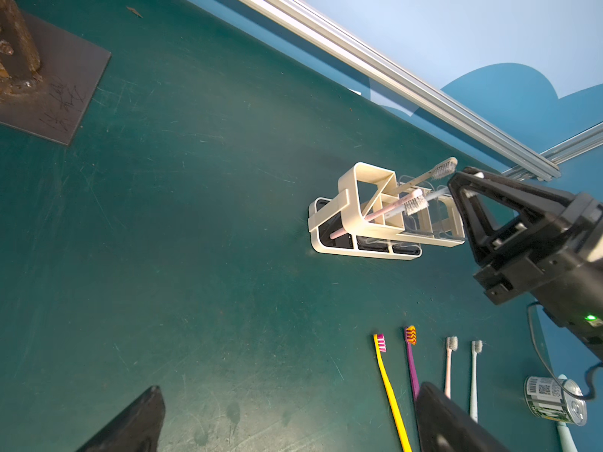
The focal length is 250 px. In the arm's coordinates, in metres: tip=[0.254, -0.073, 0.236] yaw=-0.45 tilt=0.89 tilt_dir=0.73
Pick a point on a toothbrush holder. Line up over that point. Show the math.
Toothbrush holder: pixel (346, 188)
Going straight down, the gripper lands at: (203, 356)
Offset right in the picture: about 0.138 m
Offset up in the picture: about 0.181 m
Picture right, in the arm's axes = (cos(yaw), sin(yaw)) = (cos(-0.45), sin(-0.45)) = (0.900, -0.435)
Picture up, in the arm's axes = (-sin(yaw), cos(yaw)) = (0.435, 0.900)
Move = offset right * picture right + offset up * picture up = 0.138 * (0.900, -0.435) + 0.181 * (0.435, 0.900) = (0.203, 0.103) m
Target = tip + move = (0.254, -0.073) + (0.203, 0.103) = (0.457, 0.030) m
Distance to move = sqrt(0.203^2 + 0.103^2) = 0.228 m
Already lined up (within 0.02 m)? 0.228 >= 0.02, so no
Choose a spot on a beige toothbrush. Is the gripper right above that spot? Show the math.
Beige toothbrush: pixel (442, 169)
Going straight down, the gripper lands at: (203, 356)
Offset right in the picture: about 0.196 m
Offset up in the picture: about 0.173 m
Picture right, in the arm's axes = (cos(yaw), sin(yaw)) = (cos(-0.45), sin(-0.45)) = (0.900, -0.435)
Picture up, in the arm's axes = (-sin(yaw), cos(yaw)) = (0.435, 0.900)
Move = offset right * picture right + offset up * picture up = 0.196 * (0.900, -0.435) + 0.173 * (0.435, 0.900) = (0.252, 0.070) m
Target = tip + move = (0.254, -0.073) + (0.252, 0.070) = (0.506, -0.003) m
Distance to move = sqrt(0.252^2 + 0.070^2) = 0.262 m
Lined up (within 0.02 m)? 0.262 >= 0.02, so no
